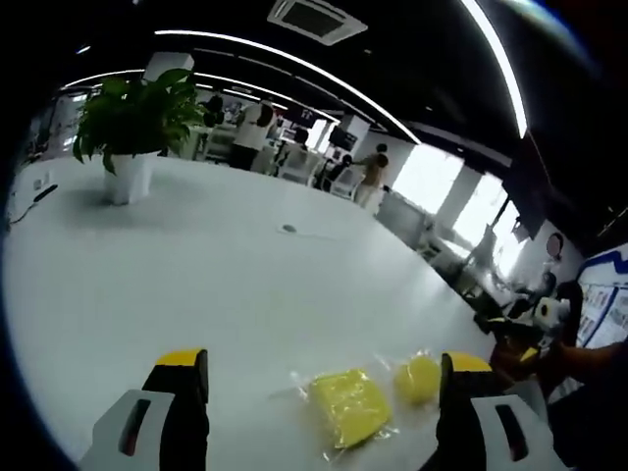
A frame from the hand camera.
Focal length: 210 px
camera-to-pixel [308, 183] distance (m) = 2.80
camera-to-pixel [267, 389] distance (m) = 0.19
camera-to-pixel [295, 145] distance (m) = 2.51
